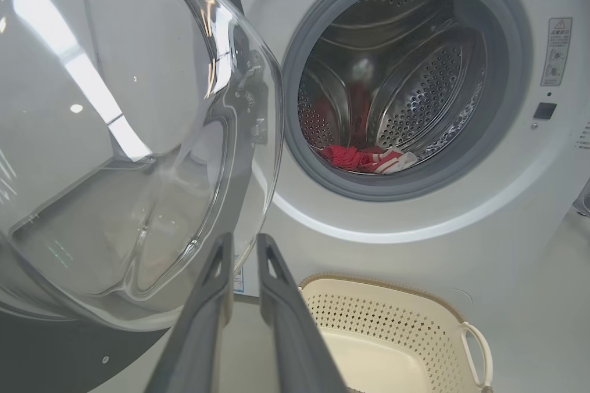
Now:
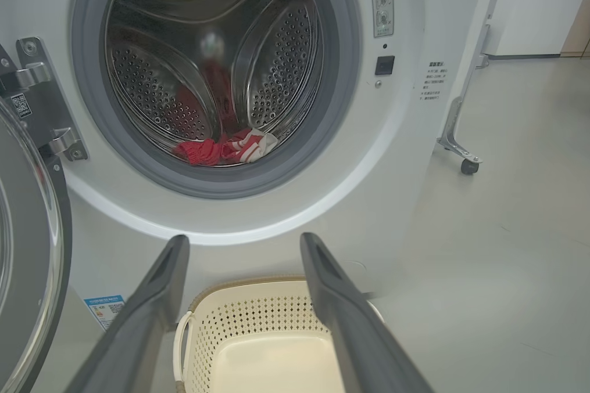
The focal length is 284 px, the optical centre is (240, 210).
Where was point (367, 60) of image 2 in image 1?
[528, 103]
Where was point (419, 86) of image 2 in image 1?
[576, 135]
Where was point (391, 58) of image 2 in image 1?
[552, 105]
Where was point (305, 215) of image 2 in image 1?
[425, 232]
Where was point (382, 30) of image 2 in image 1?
[550, 80]
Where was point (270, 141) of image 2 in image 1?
[409, 159]
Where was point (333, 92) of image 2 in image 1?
[488, 125]
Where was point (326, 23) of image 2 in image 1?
[497, 67]
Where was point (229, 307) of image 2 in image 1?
[328, 298]
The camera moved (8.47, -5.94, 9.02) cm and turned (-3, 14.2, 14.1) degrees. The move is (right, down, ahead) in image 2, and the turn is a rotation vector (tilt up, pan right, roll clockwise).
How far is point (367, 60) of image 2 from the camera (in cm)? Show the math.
In image 1: (528, 103)
Lens distortion: too large to triangulate
Estimated depth ≈ 32.3 cm
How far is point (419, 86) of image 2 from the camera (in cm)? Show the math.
In image 1: (576, 135)
Lens distortion: too large to triangulate
Estimated depth ≈ 33.0 cm
